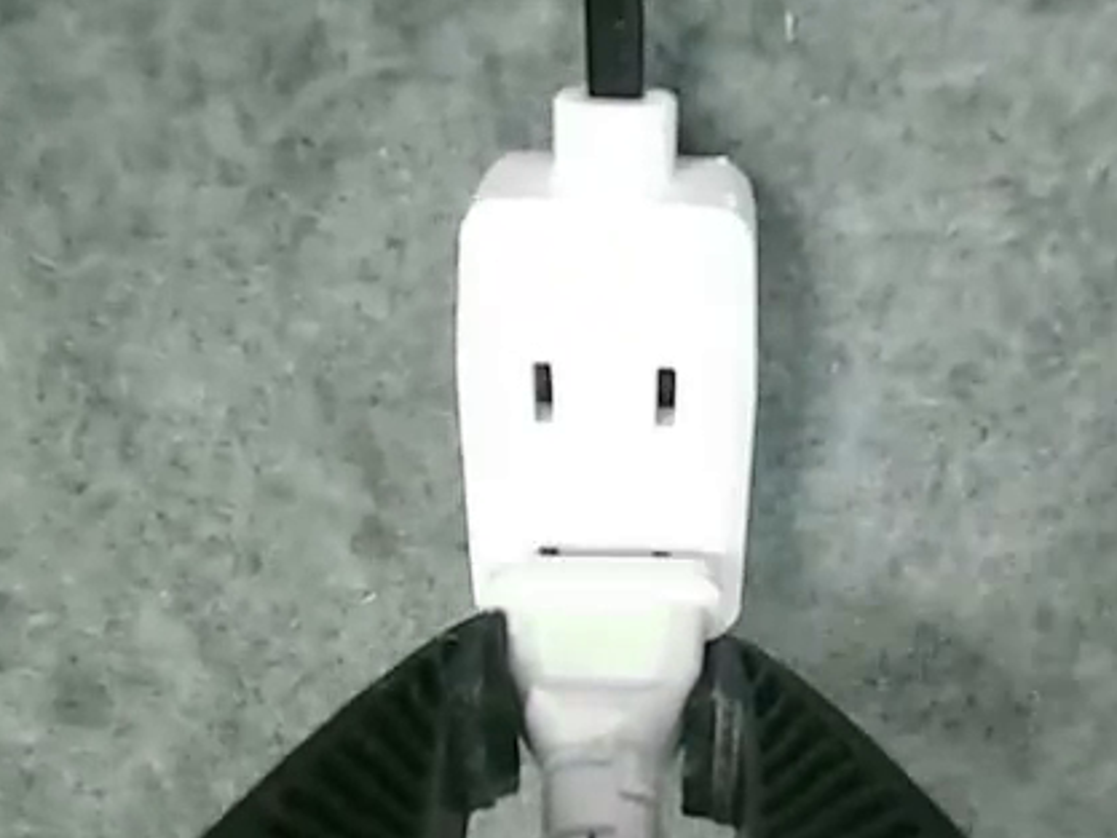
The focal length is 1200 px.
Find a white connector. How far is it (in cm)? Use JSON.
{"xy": [606, 341], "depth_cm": 11.3}
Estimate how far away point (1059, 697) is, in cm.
15.2
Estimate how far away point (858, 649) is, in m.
0.152
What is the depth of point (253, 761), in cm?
17.1
